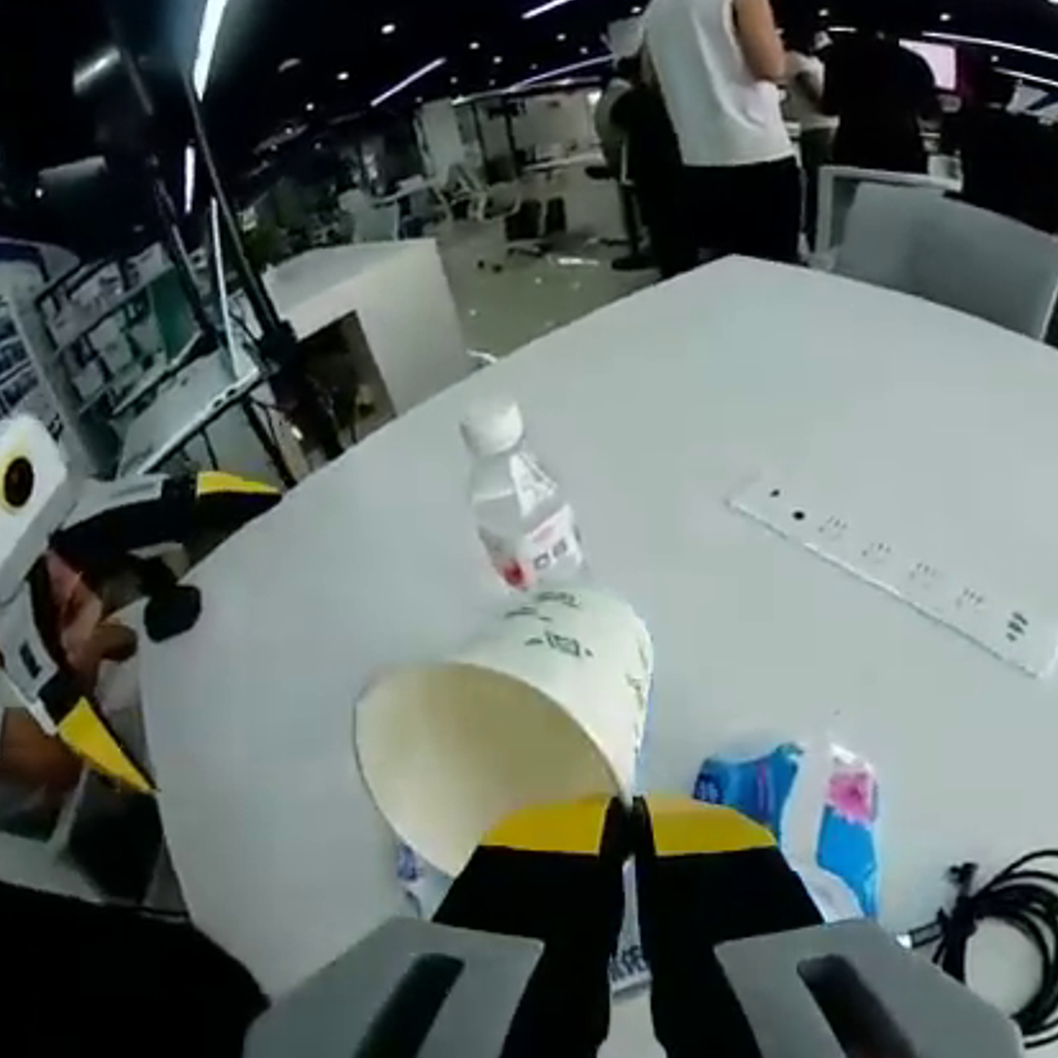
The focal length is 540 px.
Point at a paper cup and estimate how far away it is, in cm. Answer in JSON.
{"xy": [505, 728], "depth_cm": 12.0}
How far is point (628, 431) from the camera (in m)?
0.564
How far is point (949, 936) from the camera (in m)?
0.189
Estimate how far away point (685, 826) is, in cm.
9.6
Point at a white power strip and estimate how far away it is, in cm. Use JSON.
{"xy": [882, 557], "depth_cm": 39.4}
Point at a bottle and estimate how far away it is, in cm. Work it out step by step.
Location: (523, 516)
Endpoints: (472, 506), (557, 485)
Apparent size = √((557 − 472)² + (506 − 485)²) = 88 px
Real size ≈ 5.0 cm
Distance = focal length × real size / apparent size = 540 × 5.0 / 88 = 30.7 cm
